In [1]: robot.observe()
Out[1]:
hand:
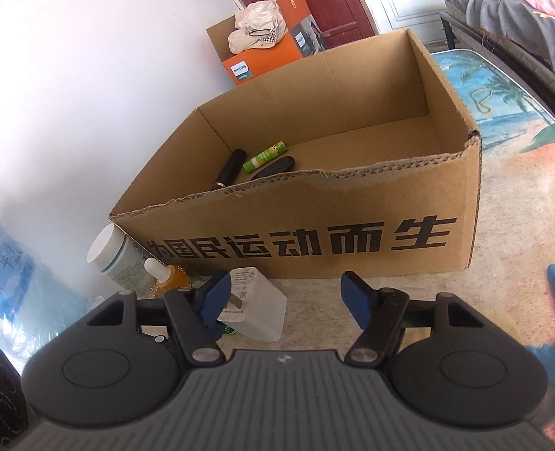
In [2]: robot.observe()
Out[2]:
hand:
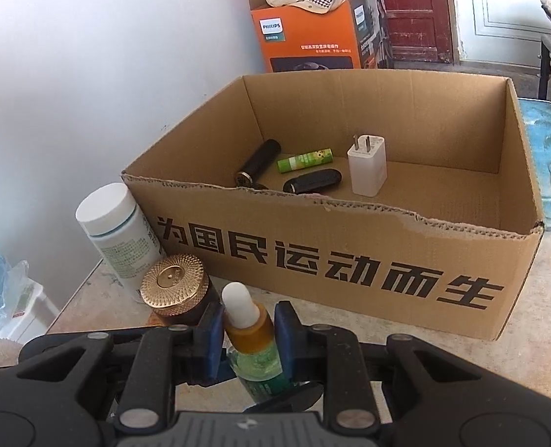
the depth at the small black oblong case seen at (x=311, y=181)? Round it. approx. 40 cm
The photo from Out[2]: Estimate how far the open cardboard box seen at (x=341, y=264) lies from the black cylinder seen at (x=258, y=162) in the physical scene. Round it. approx. 24 cm
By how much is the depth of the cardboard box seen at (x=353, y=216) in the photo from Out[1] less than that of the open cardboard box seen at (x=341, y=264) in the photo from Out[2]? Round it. 11 cm
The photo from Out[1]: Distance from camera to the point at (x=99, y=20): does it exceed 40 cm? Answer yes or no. yes
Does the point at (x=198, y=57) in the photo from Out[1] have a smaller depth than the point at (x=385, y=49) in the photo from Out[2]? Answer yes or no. yes
